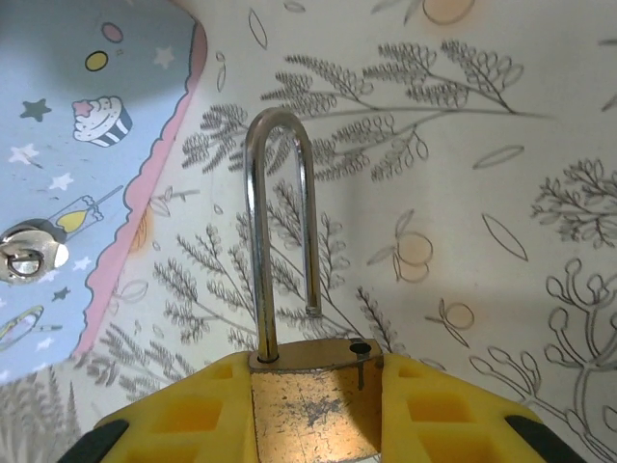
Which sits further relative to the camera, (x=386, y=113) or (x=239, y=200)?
(x=239, y=200)

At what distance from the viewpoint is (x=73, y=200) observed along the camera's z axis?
0.410ft

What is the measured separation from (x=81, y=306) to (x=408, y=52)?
159 millimetres

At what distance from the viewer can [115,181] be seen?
13.2 cm

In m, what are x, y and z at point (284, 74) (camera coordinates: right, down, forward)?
(-0.008, -0.046, 0.112)

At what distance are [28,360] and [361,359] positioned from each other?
15.1 cm

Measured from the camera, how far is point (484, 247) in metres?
0.091

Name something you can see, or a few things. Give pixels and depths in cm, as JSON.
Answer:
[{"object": "brass padlock", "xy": [307, 414], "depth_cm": 7.6}, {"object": "counter", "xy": [481, 145], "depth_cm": 8.8}, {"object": "tin", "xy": [87, 95], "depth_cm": 10.9}]

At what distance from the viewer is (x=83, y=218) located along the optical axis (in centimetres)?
13.2

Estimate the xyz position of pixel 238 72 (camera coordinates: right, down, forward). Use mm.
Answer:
(-23, -51, 120)

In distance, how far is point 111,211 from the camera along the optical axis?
0.456 feet

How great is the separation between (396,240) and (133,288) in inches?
4.70

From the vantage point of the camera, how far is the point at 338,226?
0.109m

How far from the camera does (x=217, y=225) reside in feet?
0.436

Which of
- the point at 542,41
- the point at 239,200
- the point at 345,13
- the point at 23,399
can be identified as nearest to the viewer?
the point at 542,41

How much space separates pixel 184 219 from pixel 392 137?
8.3 cm

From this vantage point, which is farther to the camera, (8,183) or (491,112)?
(8,183)

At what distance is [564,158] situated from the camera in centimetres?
8.0
